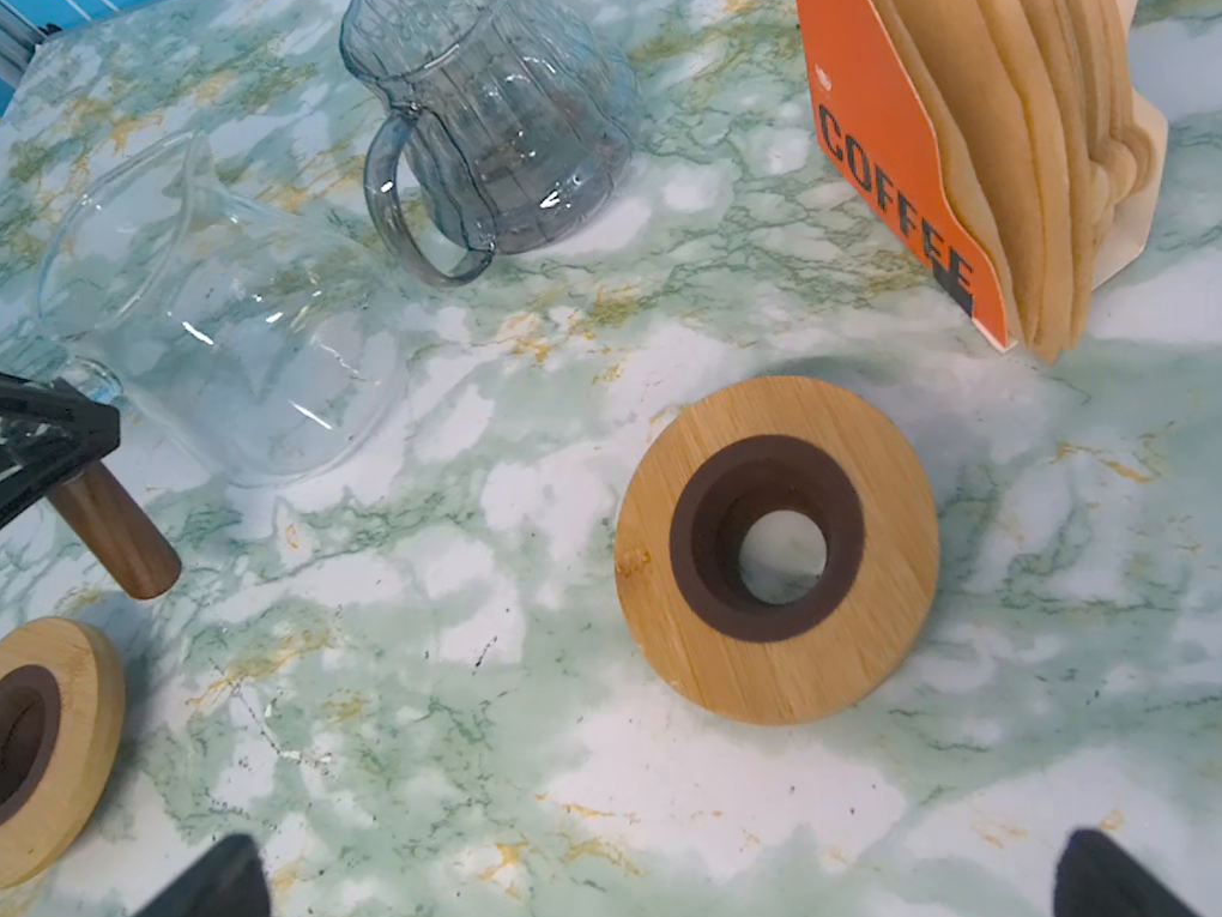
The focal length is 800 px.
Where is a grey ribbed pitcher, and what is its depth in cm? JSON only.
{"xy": [489, 104], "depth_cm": 30.1}
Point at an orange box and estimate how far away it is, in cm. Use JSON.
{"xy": [876, 90], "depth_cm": 23.3}
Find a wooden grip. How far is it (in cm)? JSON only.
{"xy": [115, 528], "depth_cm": 30.1}
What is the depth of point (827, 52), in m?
0.258
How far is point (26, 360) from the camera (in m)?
0.491
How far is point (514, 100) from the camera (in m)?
0.304
